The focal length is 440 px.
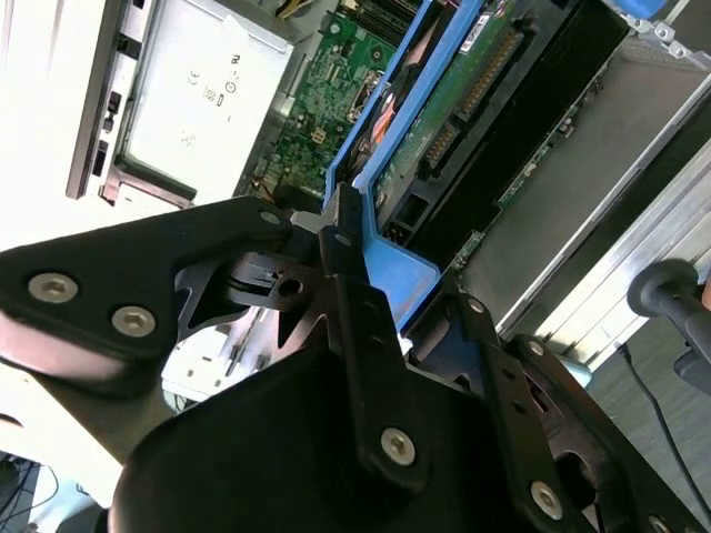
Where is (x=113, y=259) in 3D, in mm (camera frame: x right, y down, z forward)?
(-41, -1, 75)

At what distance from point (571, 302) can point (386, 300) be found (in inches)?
20.99

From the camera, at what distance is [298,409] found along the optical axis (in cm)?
7.0

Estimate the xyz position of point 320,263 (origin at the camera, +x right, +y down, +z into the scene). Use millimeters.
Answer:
(-8, 0, 105)

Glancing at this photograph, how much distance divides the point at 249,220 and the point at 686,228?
1.873 feet

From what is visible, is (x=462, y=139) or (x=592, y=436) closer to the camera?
(x=592, y=436)

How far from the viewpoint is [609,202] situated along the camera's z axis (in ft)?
1.00

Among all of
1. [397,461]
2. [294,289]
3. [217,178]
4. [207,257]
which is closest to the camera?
[397,461]

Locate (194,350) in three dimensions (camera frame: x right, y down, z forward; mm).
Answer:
(-208, 113, 572)

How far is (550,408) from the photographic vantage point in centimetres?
10.5

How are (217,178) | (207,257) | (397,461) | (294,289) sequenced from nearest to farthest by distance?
(397,461)
(207,257)
(294,289)
(217,178)

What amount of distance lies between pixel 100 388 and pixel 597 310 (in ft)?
1.99

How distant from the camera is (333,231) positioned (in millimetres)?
117

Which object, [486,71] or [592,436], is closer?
[592,436]

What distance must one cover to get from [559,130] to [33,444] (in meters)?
0.46

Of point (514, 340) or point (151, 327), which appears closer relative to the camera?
point (151, 327)

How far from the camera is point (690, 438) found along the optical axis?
1.94 metres

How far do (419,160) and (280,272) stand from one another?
0.06 meters

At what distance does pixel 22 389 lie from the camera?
6.3 cm

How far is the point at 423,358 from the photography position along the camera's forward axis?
12.7 centimetres

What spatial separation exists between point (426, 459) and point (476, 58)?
0.348 ft

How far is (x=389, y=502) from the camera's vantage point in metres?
0.06

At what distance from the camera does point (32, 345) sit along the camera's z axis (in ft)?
0.20
